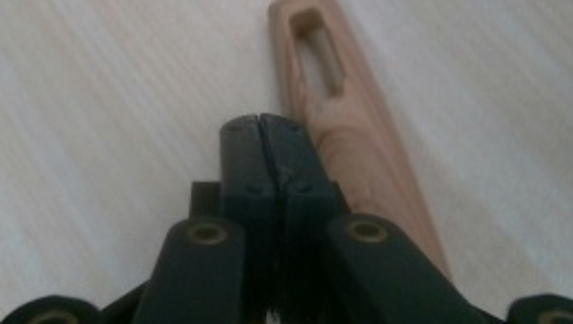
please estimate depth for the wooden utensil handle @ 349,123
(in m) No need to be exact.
0.10m
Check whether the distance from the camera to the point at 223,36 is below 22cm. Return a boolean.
true
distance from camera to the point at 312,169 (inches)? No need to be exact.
3in
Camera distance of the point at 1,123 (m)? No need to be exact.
0.12m
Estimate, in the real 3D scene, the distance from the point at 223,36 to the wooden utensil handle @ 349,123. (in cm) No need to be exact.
5cm
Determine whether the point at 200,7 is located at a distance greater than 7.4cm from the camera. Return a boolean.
true
